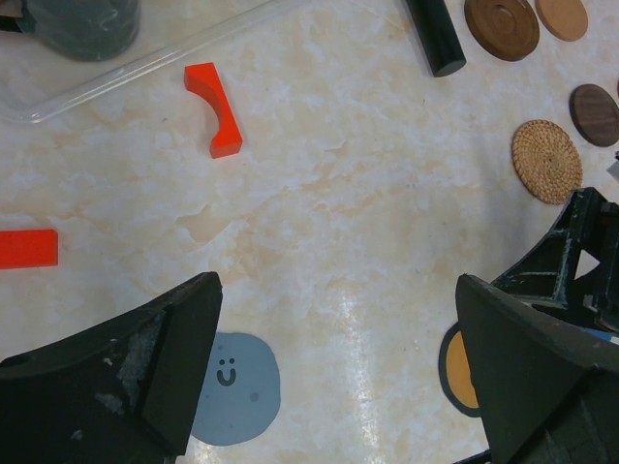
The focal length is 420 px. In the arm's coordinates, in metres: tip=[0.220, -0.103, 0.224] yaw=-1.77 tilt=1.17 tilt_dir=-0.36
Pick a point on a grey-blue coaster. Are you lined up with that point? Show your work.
Grey-blue coaster: at (238, 405)
Going straight down, the gripper lands at: (245, 321)
Error right in the picture ~ -0.001 m
Error up in the picture ~ -0.065 m
Picture right, in the arm's axes = (cos(yaw), sin(yaw)) = (cos(-1.77), sin(-1.77)) = (-0.198, -0.980)
Picture up, in the arm's axes = (-sin(yaw), cos(yaw)) = (0.980, -0.198)
Move = error right * picture right + error up * picture up = -0.001 * (-0.198, -0.980) + (-0.065) * (0.980, -0.198) = (-0.064, 0.014) m
Goal = tip + move = (0.220, -0.103) + (-0.064, 0.014) = (0.156, -0.089) m
Distance to move = sqrt((-0.064)**2 + 0.014**2) = 0.066 m
Lined up (within 0.02 m)? 0.066 >= 0.02, so no
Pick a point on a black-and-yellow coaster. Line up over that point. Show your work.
Black-and-yellow coaster: at (455, 371)
Going straight down, the gripper lands at: (245, 321)
Error right in the picture ~ 0.202 m
Error up in the picture ~ -0.044 m
Picture right, in the arm's axes = (cos(yaw), sin(yaw)) = (cos(-1.77), sin(-1.77)) = (-0.198, -0.980)
Picture up, in the arm's axes = (-sin(yaw), cos(yaw)) = (0.980, -0.198)
Move = error right * picture right + error up * picture up = 0.202 * (-0.198, -0.980) + (-0.044) * (0.980, -0.198) = (-0.083, -0.189) m
Goal = tip + move = (0.220, -0.103) + (-0.083, -0.189) = (0.137, -0.292) m
Distance to move = sqrt((-0.083)**2 + (-0.189)**2) = 0.206 m
Lined up to begin with (within 0.02 m)? 0.206 >= 0.02, so no
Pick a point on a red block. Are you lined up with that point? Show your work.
Red block: at (18, 248)
Going straight down, the gripper lands at: (245, 321)
Error right in the picture ~ -0.161 m
Error up in the picture ~ 0.045 m
Picture right, in the arm's axes = (cos(yaw), sin(yaw)) = (cos(-1.77), sin(-1.77)) = (-0.198, -0.980)
Picture up, in the arm's axes = (-sin(yaw), cos(yaw)) = (0.980, -0.198)
Move = error right * picture right + error up * picture up = -0.161 * (-0.198, -0.980) + 0.045 * (0.980, -0.198) = (0.076, 0.149) m
Goal = tip + move = (0.220, -0.103) + (0.076, 0.149) = (0.296, 0.046) m
Distance to move = sqrt(0.076**2 + 0.149**2) = 0.167 m
Lined up (within 0.02 m)? 0.167 >= 0.02, so no
